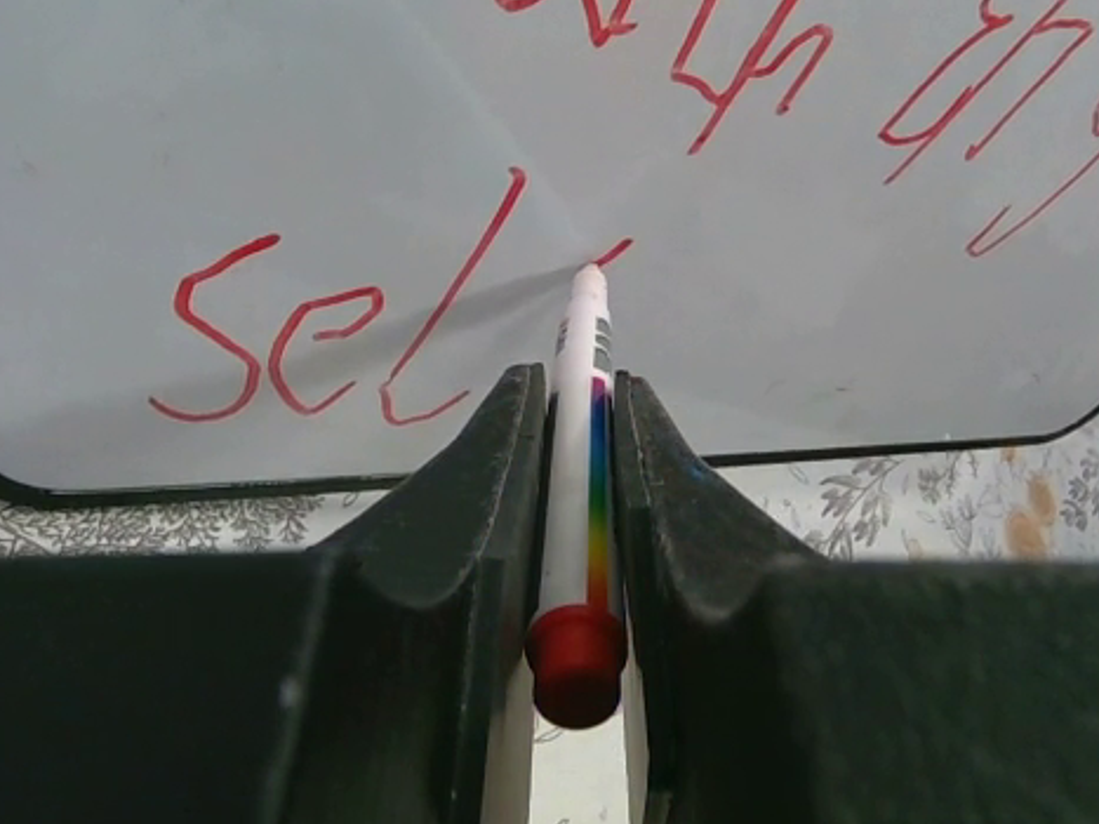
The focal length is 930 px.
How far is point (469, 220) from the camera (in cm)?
19.1
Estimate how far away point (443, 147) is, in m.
0.176
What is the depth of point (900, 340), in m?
0.293
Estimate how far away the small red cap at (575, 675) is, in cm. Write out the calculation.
Physical span ≈ 1.1 cm
Opposite edges: (575, 606), (575, 728)
Span in pixels = 728 − 606 = 122 px
Depth = focal length × physical span ÷ span in pixels = 930 × 1.1 ÷ 122 = 8.4 cm
